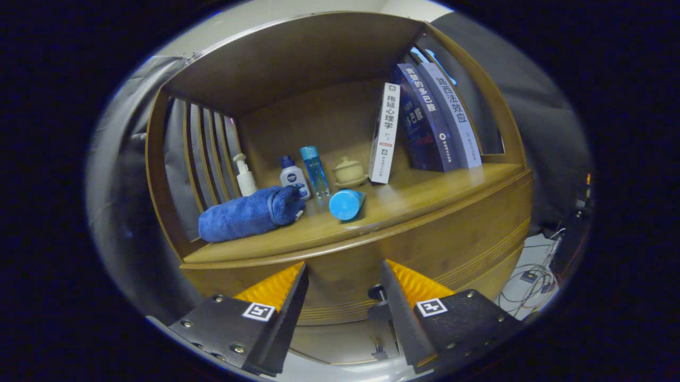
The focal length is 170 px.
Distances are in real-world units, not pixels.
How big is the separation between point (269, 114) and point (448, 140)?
49.3 centimetres

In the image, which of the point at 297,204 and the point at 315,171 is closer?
the point at 297,204

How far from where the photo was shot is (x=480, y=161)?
0.226 metres

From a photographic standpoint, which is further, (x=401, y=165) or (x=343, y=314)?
(x=401, y=165)

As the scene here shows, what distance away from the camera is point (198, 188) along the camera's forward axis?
0.818ft

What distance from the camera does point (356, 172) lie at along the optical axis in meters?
0.386

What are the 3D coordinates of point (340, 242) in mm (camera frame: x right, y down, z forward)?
(-3, 45, 150)

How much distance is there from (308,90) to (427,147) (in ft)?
1.325

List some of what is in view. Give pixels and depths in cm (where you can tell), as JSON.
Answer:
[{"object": "drawer knob", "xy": [376, 292]}, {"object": "blue tube", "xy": [347, 204], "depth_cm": 17.3}, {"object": "rolled blue towel", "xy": [247, 214], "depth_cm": 20.8}]

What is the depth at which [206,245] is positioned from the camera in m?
0.219

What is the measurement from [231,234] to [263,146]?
1.163 ft

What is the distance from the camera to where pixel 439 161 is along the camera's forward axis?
0.275 meters

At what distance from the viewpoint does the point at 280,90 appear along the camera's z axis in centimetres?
38.2

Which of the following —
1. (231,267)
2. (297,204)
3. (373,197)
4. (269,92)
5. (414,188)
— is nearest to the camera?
(231,267)

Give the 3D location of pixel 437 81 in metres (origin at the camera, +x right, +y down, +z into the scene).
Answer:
(0.166, -0.239, 0.205)

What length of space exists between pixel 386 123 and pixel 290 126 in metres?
0.297

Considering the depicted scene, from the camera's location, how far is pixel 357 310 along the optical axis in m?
0.153

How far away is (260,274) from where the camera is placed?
0.471ft
